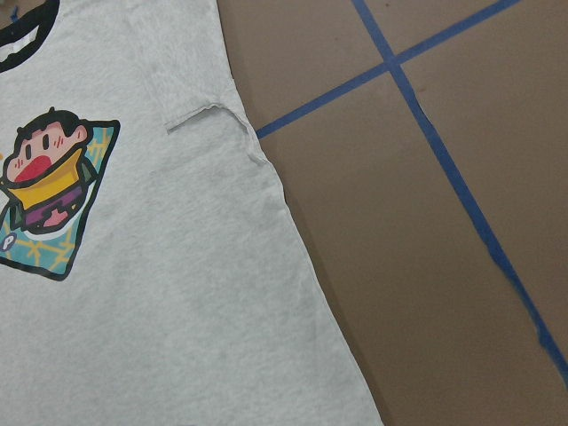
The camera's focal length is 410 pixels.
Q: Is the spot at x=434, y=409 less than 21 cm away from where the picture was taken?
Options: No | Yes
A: No
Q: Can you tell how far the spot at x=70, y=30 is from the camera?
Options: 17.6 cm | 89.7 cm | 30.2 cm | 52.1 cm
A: 52.1 cm
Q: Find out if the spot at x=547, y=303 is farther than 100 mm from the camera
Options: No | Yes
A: Yes
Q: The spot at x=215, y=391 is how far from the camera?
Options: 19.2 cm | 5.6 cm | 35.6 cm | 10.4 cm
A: 35.6 cm
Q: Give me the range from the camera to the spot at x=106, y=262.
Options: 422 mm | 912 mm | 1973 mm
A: 422 mm
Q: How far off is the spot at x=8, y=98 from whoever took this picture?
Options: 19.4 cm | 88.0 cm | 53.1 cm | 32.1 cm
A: 53.1 cm
